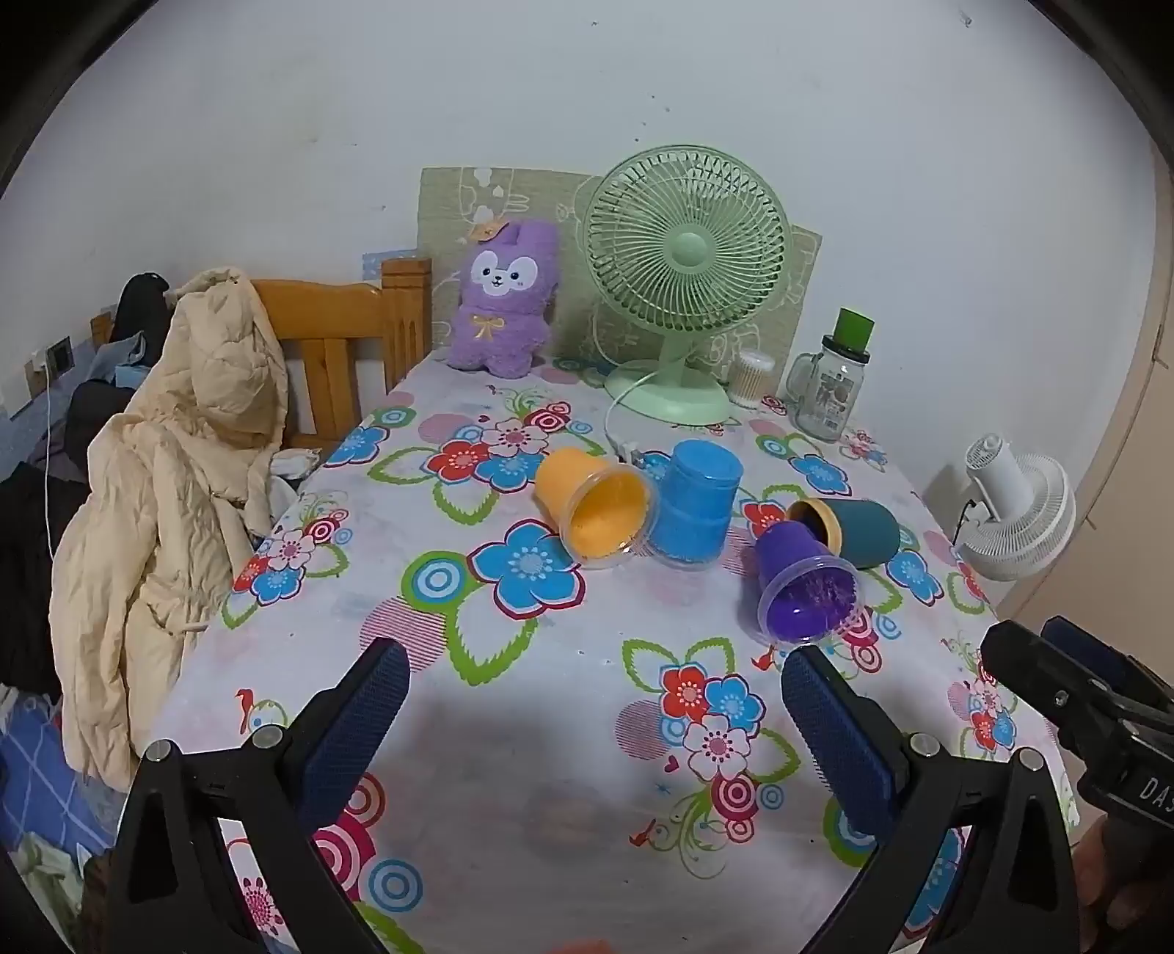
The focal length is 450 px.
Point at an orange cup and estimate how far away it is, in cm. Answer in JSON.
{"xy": [601, 505], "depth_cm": 36.0}
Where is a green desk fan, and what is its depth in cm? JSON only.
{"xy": [687, 236], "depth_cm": 37.0}
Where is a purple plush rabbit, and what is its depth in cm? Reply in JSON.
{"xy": [511, 273], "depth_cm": 52.0}
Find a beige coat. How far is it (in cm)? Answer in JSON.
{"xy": [230, 382], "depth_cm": 45.9}
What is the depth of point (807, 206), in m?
0.498
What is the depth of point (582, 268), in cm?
58.6
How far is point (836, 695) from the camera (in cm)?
8.3
